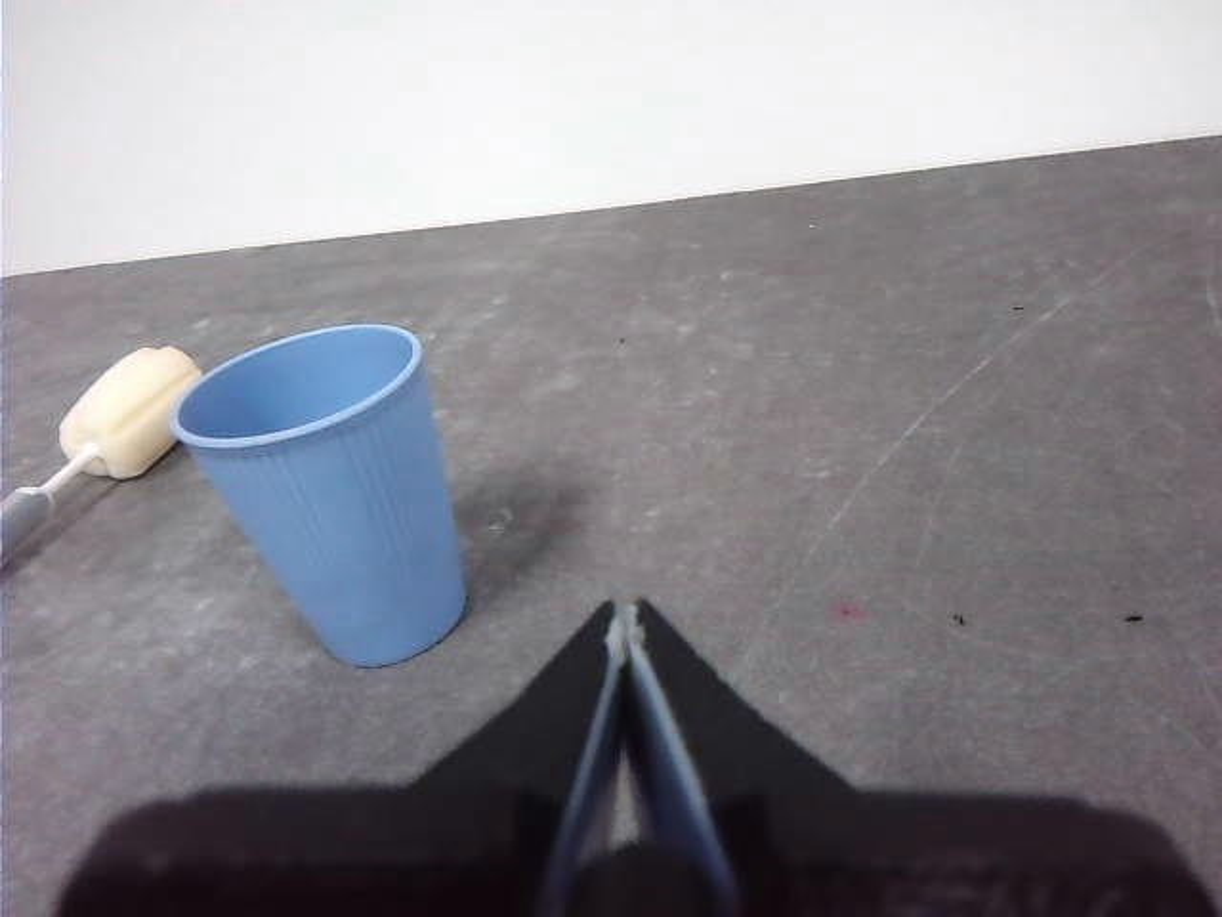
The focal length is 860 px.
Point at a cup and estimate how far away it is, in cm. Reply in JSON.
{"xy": [312, 430], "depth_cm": 24.5}
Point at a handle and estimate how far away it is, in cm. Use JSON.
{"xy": [27, 507], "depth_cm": 42.6}
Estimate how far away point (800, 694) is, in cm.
27.3
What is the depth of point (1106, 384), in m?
0.39
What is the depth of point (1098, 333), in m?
0.43
